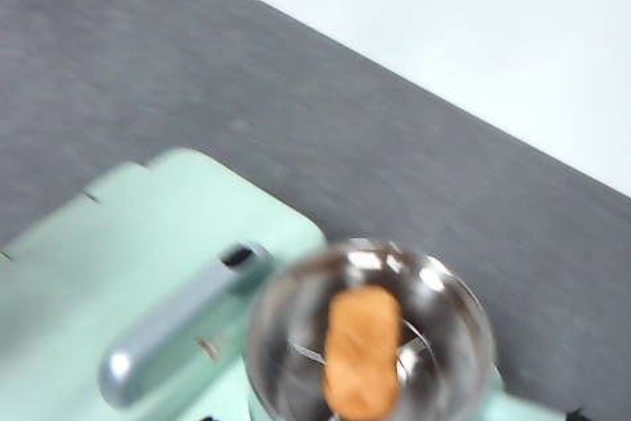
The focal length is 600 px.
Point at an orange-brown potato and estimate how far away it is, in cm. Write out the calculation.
Position in the image: (364, 316)
Opposite edges: (324, 354), (396, 357)
Size in pixels = √((396 − 324)² + (357 − 354)²) = 72 px
Real size ≈ 4.4 cm
Depth = focal length × real size / size in pixels = 600 × 4.4 / 72 = 36.7 cm
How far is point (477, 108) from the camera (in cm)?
72.9
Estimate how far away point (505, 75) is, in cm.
68.4
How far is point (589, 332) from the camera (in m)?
0.572
